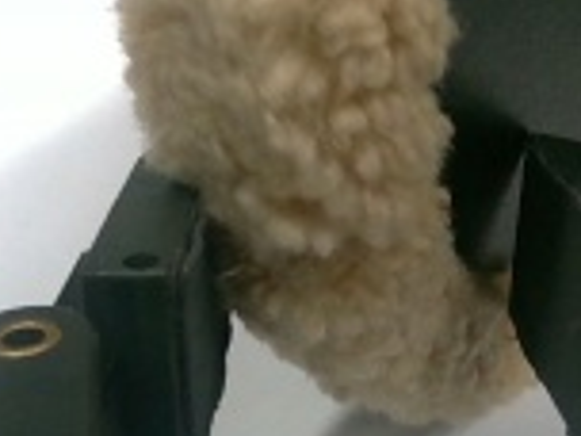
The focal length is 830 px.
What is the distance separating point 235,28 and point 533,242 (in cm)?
4.5

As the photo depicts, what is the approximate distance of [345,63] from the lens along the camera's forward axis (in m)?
0.083

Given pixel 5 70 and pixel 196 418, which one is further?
pixel 5 70

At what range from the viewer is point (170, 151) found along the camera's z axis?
0.095 m

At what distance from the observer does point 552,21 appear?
0.334 feet

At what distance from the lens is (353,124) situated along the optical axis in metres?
0.084

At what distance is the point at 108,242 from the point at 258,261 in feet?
0.062

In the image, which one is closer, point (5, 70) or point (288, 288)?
point (288, 288)

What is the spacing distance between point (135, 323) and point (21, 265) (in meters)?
0.087

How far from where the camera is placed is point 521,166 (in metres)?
0.113

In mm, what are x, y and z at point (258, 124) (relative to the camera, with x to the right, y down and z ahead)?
(-3, -9, 85)

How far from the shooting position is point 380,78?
0.084m

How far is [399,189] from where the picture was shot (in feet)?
0.295

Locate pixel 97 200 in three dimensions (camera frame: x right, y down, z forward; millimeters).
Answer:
(-38, -3, 168)

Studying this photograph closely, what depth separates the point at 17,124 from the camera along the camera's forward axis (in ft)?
0.590

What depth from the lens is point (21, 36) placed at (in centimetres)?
19.5

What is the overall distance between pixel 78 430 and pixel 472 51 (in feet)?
0.193

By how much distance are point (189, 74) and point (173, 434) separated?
37 mm

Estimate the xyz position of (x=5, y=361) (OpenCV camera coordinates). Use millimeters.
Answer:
(-25, 13, 73)
